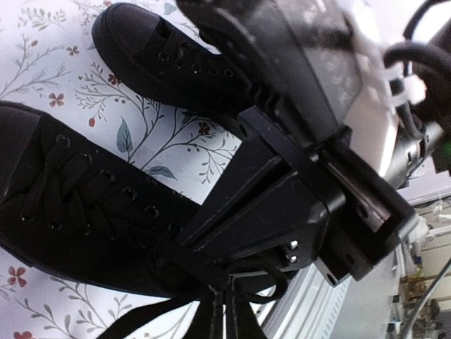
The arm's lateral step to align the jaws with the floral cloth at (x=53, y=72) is 5.6 inches to the left.
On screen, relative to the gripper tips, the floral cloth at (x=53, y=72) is higher.
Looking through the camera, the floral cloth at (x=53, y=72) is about 6.1 inches away.
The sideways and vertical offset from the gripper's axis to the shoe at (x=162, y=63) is 2.0 inches to the left and 3.3 inches up.
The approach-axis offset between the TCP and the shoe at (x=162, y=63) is 5.5 inches.
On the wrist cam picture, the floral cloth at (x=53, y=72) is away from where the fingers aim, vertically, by 3.6 inches up.
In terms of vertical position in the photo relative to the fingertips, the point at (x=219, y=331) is further down.
